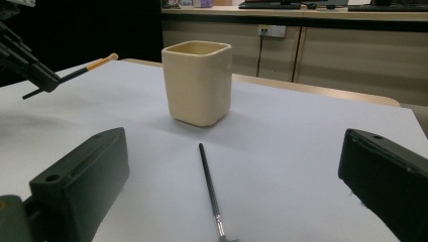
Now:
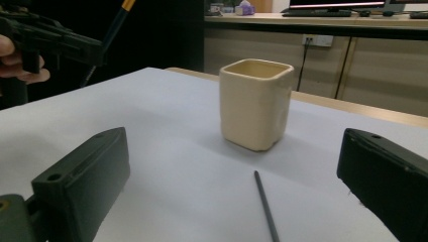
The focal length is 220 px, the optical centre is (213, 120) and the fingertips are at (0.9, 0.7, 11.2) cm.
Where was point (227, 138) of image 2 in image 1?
[175, 117]
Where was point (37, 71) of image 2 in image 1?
out of view
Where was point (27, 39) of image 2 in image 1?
out of view
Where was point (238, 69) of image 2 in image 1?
[180, 49]
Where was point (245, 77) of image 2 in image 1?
[184, 54]
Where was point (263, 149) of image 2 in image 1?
[209, 125]
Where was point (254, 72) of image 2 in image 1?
[195, 51]
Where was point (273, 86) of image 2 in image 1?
[210, 62]
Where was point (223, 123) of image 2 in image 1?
[169, 102]
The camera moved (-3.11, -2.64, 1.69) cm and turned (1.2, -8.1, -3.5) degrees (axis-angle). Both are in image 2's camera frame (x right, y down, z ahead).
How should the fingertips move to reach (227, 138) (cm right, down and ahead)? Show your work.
Match in image 1: (175, 117)
Lens distortion: small
Corrected for the turn = (175, 117) rotated by (-1.2, 8.1, 3.5) degrees = (207, 120)
Disparity in x = 207 - 227 = -20 px
Pixels from centre = 207 - 213 = -6 px
Depth = (focal length * move right - pixels from centre * move ahead) / disparity = (220 * (-3.11) - (-6) * 1.69) / (-20) = (-684.2 - (-10.14)) / (-20) = -674.06 / (-20) = 33.7 cm
Right of the camera = (x - centre x) * depth / focal length = (227 - 213) * 33.7 / 220 = 2.1 cm
Down from the camera = (y - centre y) * depth / focal length = (138 - 120) * 33.7 / 220 = 2.8 cm
From the fingertips = (right, down, depth) - fingertips = (2.1, 2.8, 33.7) - (0.9, 0.7, 11.2) = (1.2, 2.1, 22.5) cm
Is that point where the fingertips would close? no
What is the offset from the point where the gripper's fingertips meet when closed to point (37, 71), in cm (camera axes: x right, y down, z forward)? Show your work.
Match in image 1: out of view, so can't triangulate
Depth by eye ~ 24.1 cm
Right of the camera ~ -19.5 cm
Down from the camera ~ -5.5 cm
From the fingertips = (right, down, depth) - fingertips = (-19.5, -5.5, 24.1) - (0.9, 0.7, 11.2) = (-20.4, -6.2, 12.9) cm
Is that point where the fingertips would close? no
